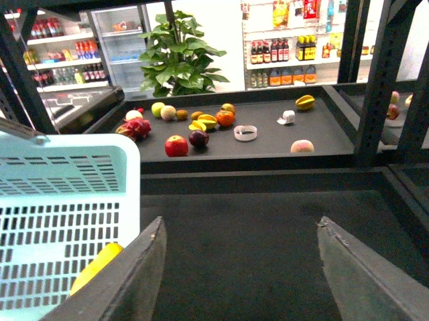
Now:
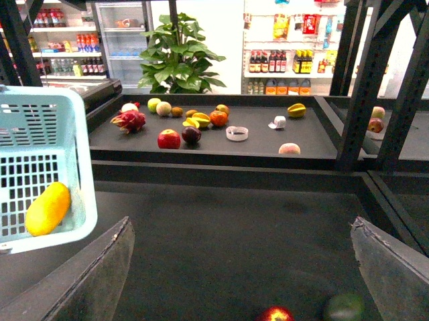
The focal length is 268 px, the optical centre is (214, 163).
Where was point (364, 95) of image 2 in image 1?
[380, 87]
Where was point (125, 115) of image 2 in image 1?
[129, 124]
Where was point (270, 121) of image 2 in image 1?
[278, 116]
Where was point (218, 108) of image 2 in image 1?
[224, 108]
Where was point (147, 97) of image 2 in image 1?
[151, 101]
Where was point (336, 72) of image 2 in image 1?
[343, 57]
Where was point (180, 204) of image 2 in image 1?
[194, 215]
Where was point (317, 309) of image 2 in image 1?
out of view
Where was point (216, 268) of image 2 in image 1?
[237, 284]
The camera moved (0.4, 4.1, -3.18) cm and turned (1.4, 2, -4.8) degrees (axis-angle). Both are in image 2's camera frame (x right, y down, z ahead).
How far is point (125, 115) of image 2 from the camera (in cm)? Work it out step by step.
Same point in image 1: (129, 124)
Lens distortion: small
Without the rotation = (129, 124) rotated by (-1.4, -2, 4.8) degrees = (122, 123)
Shift in y = 123 - 115 = 8 px, too small to triangulate
Depth ≈ 126.9 cm
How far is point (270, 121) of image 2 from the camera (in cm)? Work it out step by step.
Same point in image 1: (278, 116)
Lens distortion: small
Without the rotation = (278, 116) rotated by (-1.4, -2, 4.8) degrees = (271, 128)
Shift in y = 128 - 121 = 7 px, too small to triangulate
Depth ≈ 134.1 cm
